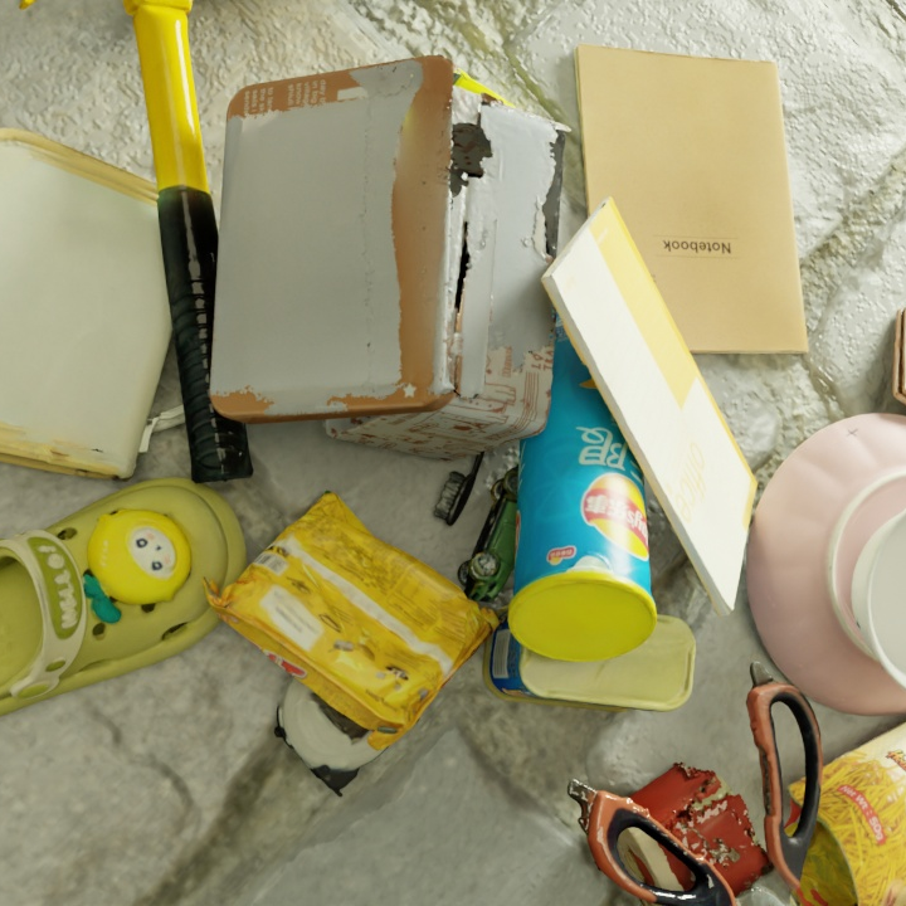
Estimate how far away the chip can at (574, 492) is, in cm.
61.9
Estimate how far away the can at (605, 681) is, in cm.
64.3
